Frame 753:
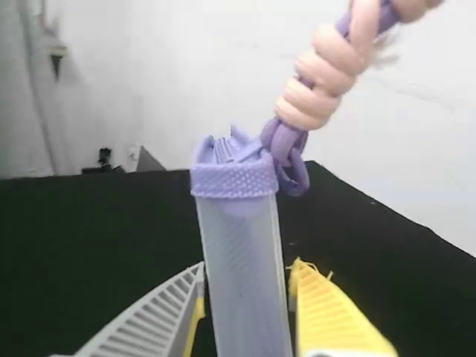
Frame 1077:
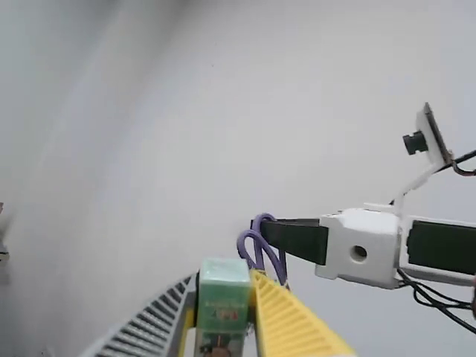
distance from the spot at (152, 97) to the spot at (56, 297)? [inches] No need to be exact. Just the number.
41
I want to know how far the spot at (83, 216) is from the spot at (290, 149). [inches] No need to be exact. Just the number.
44
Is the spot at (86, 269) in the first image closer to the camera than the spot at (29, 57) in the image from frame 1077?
yes
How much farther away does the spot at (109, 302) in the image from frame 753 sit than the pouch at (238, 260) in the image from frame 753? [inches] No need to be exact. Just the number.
7
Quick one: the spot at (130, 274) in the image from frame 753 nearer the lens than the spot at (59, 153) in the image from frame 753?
yes
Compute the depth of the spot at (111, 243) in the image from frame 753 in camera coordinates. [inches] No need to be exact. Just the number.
15
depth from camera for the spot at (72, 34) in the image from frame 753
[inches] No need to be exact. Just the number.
64
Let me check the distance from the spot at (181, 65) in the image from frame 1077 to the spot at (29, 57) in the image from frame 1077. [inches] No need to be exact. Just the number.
33
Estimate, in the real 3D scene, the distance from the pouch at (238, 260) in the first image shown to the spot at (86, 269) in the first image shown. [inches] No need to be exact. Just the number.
10
